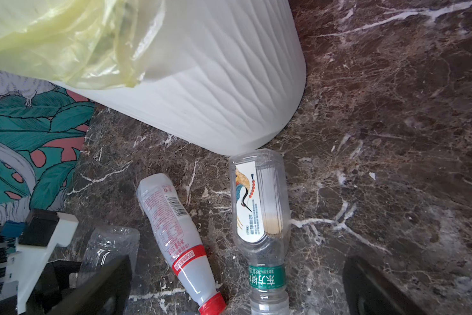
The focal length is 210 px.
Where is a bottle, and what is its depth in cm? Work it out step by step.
Position in the image: (177, 236)
Edges: (164, 257), (200, 239)
Apparent size = sqrt((200 - 164)^2 + (257 - 239)^2) = 40 px
Physical size ≈ 5.3 cm
Depth = focal length * physical size / apparent size = 210 * 5.3 / 40 = 27.8 cm
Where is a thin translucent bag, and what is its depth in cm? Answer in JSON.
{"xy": [56, 14], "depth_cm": 10.8}
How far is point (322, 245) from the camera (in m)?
0.238
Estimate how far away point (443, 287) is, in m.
0.180
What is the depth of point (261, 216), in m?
0.221
